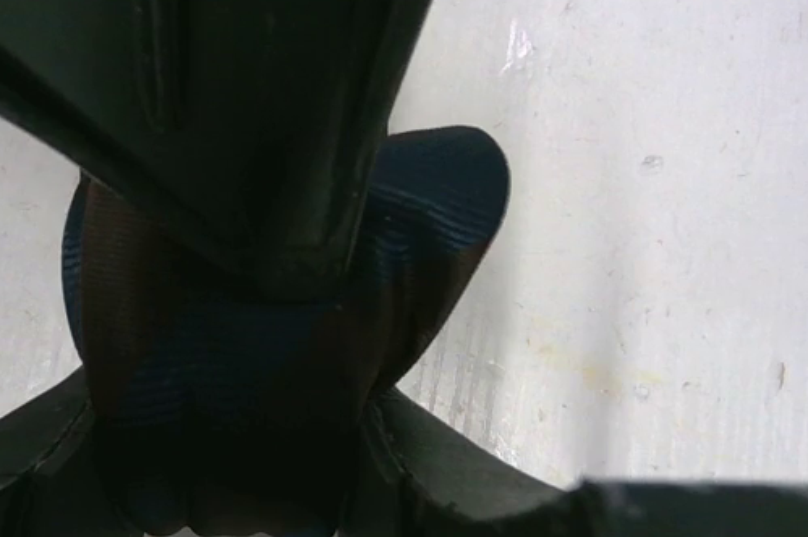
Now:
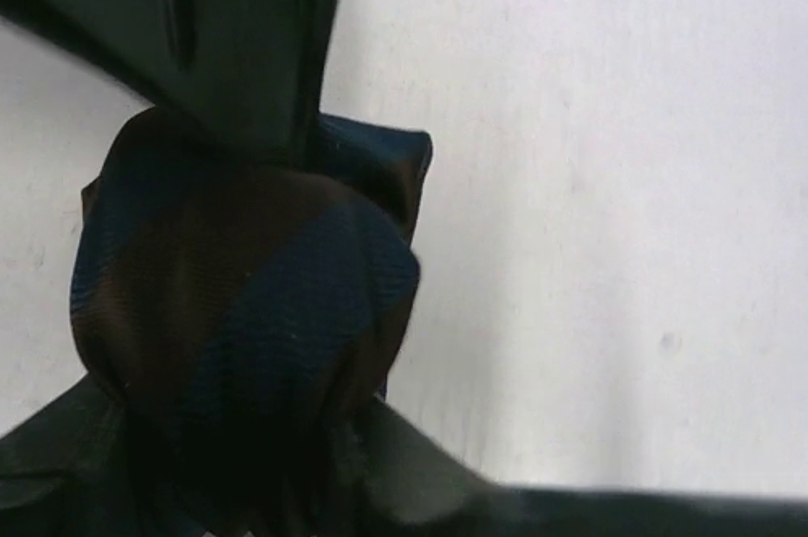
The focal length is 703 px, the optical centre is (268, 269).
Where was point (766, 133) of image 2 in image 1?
out of view
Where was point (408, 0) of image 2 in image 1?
out of view
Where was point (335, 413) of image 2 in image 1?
on the gripper
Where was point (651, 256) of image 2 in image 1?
[641, 78]
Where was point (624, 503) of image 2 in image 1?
on the gripper
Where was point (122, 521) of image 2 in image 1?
on the gripper
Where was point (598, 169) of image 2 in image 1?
out of view
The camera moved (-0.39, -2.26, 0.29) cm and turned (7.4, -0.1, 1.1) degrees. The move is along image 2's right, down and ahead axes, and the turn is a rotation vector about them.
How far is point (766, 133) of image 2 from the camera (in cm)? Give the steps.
Same point in image 1: out of view, so can't triangulate
Depth ≈ 17.9 cm
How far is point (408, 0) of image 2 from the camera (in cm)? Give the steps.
Same point in image 1: out of view, so can't triangulate
Depth ≈ 18.4 cm
